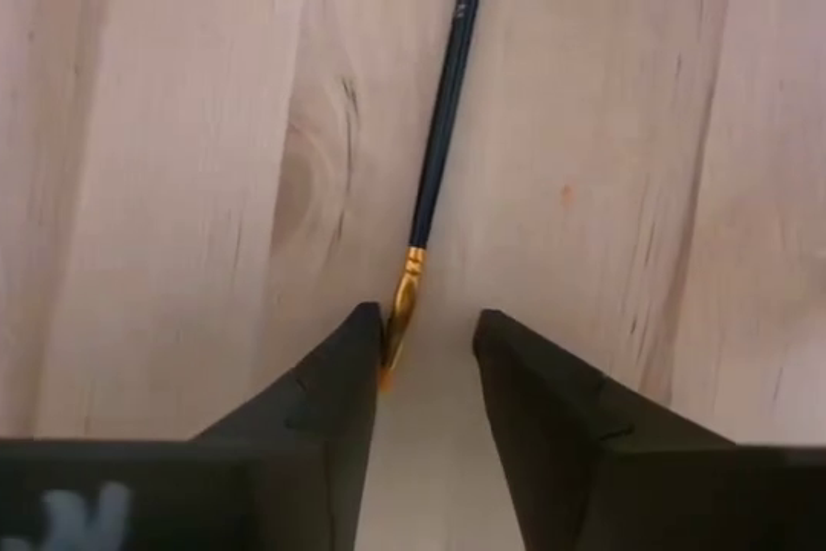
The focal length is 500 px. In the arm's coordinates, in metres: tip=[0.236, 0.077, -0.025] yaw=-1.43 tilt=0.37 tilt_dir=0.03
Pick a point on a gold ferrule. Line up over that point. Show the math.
Gold ferrule: pixel (406, 290)
Going straight down, the gripper lands at: (436, 361)
Gap right in the image ~ -0.008 m
Gap up in the image ~ 0.016 m
Image right, in the arm's axes = (cos(yaw), sin(yaw)) = (cos(-1.43), sin(-1.43)) = (0.140, -0.990)
Image up, in the arm's axes = (-sin(yaw), cos(yaw)) = (0.990, 0.140)
Move = gap right * image right + gap up * image up = -0.008 * (0.140, -0.990) + 0.016 * (0.990, 0.140) = (0.015, 0.010) m
Target = tip + move = (0.236, 0.077) + (0.015, 0.010) = (0.251, 0.087) m
Length of the move = sqrt(0.015**2 + 0.010**2) = 0.018 m
Lined up already (within 0.02 m)? 0.018 < 0.02, so yes
